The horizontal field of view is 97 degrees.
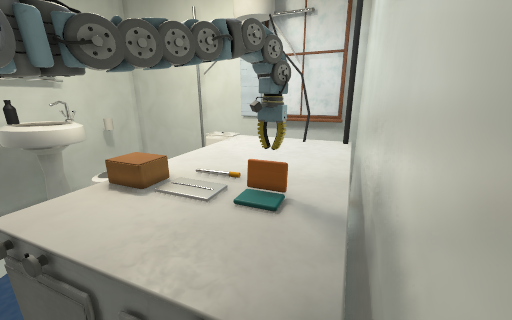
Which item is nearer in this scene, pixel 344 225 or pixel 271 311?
pixel 271 311

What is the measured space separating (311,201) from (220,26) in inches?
21.21

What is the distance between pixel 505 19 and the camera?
11.9 cm

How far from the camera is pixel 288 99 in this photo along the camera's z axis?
2.527 metres

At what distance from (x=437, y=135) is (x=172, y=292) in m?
0.430

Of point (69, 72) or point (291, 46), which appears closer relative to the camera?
point (69, 72)

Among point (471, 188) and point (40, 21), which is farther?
point (40, 21)

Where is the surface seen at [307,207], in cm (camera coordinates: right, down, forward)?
(15.3, 14.1, 67.5)

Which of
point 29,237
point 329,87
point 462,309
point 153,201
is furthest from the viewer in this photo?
point 329,87

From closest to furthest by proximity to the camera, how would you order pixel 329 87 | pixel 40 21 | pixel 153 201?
pixel 40 21 → pixel 153 201 → pixel 329 87

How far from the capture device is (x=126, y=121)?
3.297 metres

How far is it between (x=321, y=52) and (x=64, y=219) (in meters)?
2.375

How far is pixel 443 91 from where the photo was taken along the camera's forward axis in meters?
0.192

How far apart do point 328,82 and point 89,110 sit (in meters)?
2.856

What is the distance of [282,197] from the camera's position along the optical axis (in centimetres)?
70.6

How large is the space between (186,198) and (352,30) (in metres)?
2.258

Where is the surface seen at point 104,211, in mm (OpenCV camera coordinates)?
(-439, 149, 658)

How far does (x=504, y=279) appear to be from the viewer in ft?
0.330

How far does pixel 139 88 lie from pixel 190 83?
36.20 inches

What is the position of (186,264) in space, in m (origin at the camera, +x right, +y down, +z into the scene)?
(-0.137, 0.206, 0.449)

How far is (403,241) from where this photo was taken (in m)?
0.263

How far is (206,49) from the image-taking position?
49.0cm

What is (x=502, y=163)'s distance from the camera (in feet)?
0.361
